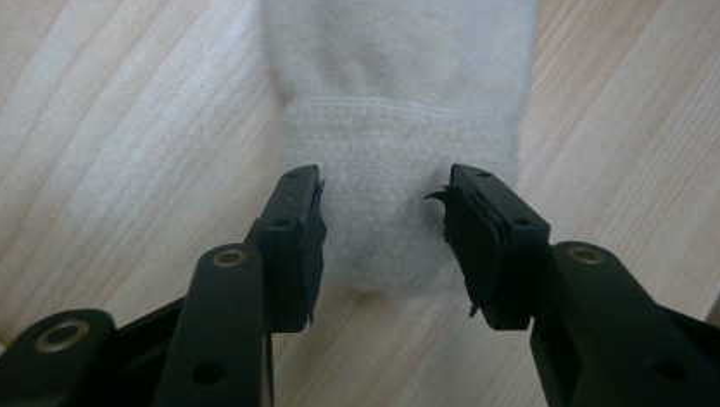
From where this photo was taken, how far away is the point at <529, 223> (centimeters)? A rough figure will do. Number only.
7
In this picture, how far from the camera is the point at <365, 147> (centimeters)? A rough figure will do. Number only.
11
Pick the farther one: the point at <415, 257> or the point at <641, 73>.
point at <641, 73>
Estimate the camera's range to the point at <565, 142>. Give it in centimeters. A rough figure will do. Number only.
14
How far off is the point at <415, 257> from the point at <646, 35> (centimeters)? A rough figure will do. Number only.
13
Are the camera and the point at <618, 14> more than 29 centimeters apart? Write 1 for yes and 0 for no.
0
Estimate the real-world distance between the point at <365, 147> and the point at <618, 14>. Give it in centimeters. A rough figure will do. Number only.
12
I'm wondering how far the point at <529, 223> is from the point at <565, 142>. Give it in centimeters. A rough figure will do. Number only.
8
